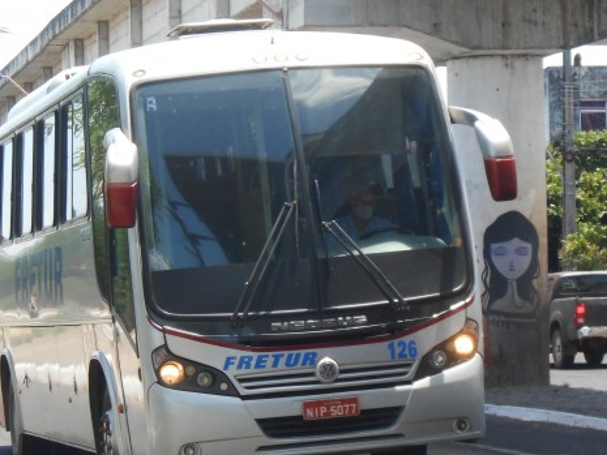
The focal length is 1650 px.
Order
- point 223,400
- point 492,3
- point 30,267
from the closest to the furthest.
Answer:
point 223,400
point 30,267
point 492,3

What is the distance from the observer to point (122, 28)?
3291 cm

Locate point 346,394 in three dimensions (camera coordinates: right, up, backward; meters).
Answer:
(0.26, -1.01, -10.01)

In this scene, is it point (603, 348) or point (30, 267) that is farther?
point (603, 348)

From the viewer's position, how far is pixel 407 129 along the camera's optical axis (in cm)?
1066

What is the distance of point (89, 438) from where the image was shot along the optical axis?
11.9 metres

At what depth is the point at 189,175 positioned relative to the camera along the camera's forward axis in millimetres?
10315

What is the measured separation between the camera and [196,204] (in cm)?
1024

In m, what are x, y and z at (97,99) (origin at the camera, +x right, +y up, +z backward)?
(-1.42, 0.88, -11.31)

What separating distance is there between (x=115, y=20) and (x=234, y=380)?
80.4 ft

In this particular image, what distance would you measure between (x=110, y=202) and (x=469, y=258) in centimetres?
235

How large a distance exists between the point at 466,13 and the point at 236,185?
11.9m

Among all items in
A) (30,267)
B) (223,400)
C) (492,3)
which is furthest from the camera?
(492,3)

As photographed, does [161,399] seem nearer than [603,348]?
Yes

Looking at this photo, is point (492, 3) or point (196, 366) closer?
point (196, 366)

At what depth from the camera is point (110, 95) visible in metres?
10.9

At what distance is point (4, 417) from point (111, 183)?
642 cm

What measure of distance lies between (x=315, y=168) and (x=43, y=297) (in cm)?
376

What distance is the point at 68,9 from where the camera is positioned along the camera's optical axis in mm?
34859

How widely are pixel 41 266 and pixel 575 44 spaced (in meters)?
10.8

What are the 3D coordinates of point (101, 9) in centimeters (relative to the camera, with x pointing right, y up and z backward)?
(-405, 436, -3300)

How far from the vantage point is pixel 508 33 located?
21.7 m

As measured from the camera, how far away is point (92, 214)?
1135 cm
